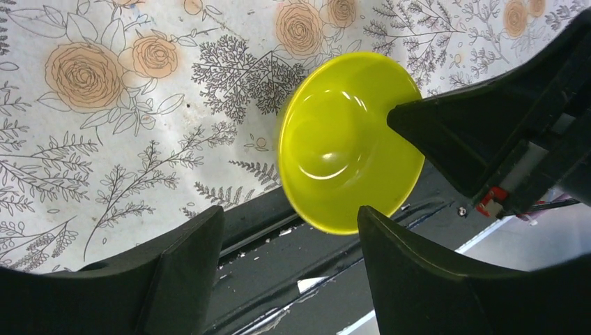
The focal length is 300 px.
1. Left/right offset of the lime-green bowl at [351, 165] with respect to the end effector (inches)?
1.8 in right.
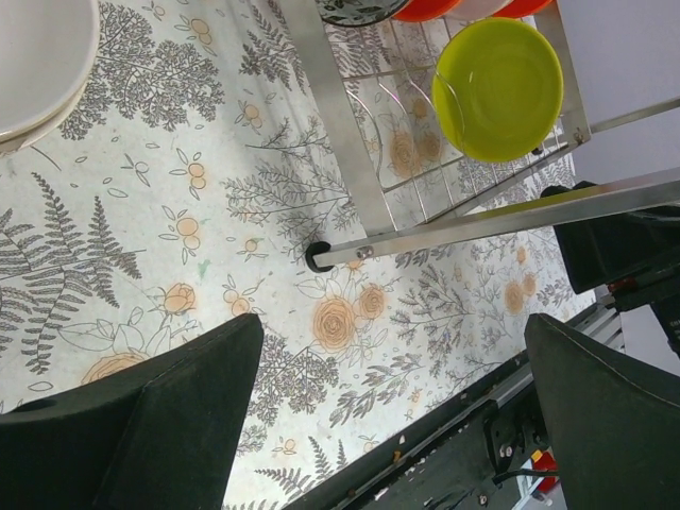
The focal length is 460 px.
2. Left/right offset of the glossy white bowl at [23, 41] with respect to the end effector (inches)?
6.2 in left.
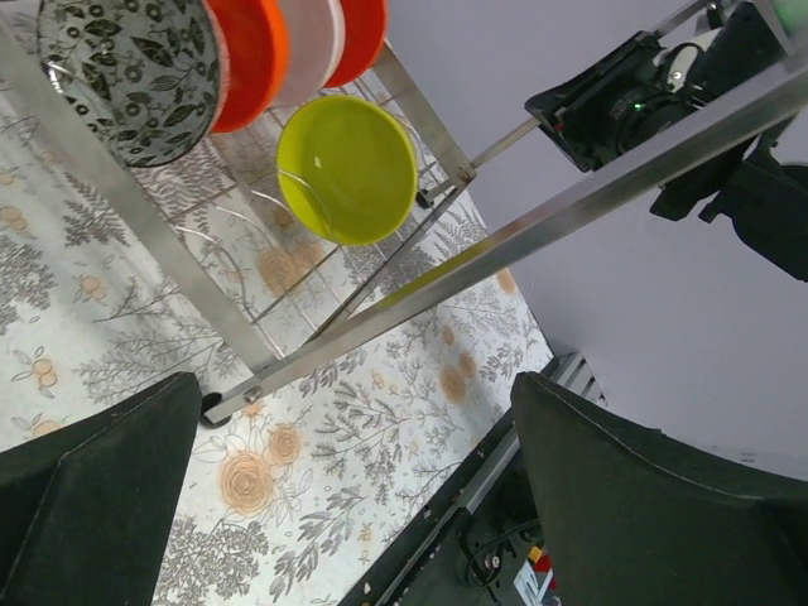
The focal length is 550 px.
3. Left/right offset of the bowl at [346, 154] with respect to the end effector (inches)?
0.5 in left.
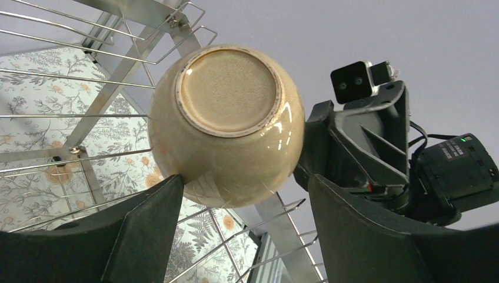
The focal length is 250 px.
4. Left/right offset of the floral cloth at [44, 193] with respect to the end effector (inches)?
13.2 in left.
